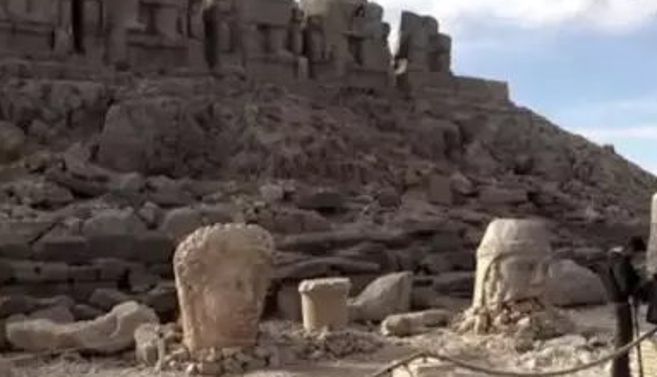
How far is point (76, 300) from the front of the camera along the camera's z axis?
14.2m

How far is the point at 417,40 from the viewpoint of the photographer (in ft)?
94.5

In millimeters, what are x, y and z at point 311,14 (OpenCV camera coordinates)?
(-446, -4626, 26534)

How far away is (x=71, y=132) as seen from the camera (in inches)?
779

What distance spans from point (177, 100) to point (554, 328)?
11090 millimetres

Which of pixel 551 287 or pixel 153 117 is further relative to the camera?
pixel 153 117

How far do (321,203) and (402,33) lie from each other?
11951mm

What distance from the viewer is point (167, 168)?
780 inches

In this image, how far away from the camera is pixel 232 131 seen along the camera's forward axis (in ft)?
68.5

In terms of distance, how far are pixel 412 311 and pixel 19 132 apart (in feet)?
28.0

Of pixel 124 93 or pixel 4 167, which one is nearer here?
pixel 4 167

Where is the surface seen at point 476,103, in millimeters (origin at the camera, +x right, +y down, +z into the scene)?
(4223, -2435, 28233)

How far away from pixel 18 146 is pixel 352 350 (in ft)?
31.4

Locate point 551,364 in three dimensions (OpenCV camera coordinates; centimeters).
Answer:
(238, 188, 1049)

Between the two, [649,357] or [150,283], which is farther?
[150,283]

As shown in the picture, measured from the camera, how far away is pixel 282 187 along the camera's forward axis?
714 inches

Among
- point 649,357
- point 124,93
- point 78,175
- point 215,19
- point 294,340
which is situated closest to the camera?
point 649,357

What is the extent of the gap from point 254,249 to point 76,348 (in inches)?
97.9

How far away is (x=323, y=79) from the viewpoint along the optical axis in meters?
25.8

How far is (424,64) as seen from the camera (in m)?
28.8

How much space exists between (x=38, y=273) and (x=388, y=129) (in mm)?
12548

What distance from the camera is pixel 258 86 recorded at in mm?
23539

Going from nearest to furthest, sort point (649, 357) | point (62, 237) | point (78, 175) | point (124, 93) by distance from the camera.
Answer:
point (649, 357) < point (62, 237) < point (78, 175) < point (124, 93)
